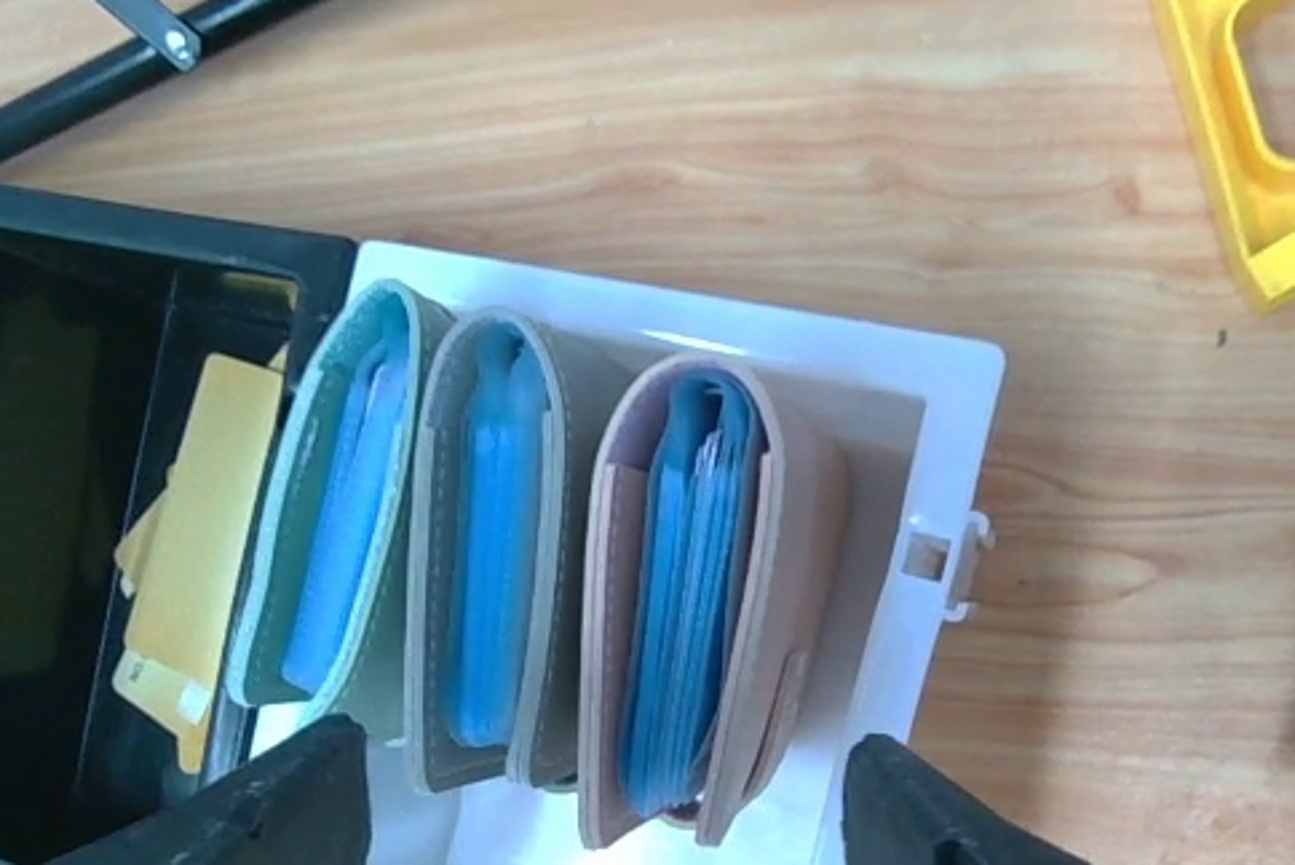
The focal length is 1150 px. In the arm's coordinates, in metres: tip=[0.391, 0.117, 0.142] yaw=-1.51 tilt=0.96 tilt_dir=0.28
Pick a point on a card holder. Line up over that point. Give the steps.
Card holder: pixel (713, 526)
Where the gripper would land: (672, 731)
Gap right in the picture ≈ 0.008 m
Gap up in the picture ≈ 0.031 m
Picture right, in the arm's axes = (cos(yaw), sin(yaw)) = (cos(-1.51), sin(-1.51)) = (0.061, -0.998)
Picture up, in the arm's axes = (-sin(yaw), cos(yaw)) = (0.998, 0.061)
Move = gap right × picture right + gap up × picture up = 0.008 × (0.061, -0.998) + 0.031 × (0.998, 0.061) = (0.031, -0.006) m
Goal = tip + move = (0.391, 0.117) + (0.031, -0.006) = (0.422, 0.111) m
Length of the move = √(0.031² + (-0.006)²) = 0.032 m
Lined up to begin with (within 0.02 m)? 0.032 ≥ 0.02, so no
